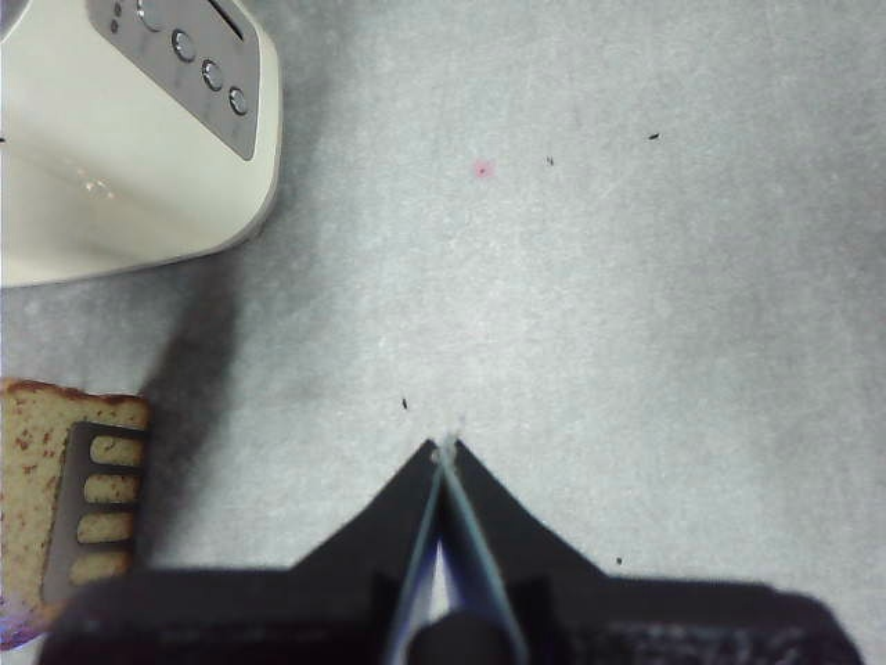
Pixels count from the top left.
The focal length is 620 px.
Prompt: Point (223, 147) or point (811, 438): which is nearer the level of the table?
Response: Point (811, 438)

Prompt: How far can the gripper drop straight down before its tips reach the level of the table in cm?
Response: About 16.4 centimeters

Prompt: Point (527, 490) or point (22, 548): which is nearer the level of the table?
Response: Point (527, 490)

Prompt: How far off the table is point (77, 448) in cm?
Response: About 5.7 centimeters

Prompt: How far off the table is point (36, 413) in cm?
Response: About 8.5 centimeters

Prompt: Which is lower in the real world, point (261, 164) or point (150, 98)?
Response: Point (261, 164)

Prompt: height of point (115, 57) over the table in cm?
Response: About 13.4 centimeters

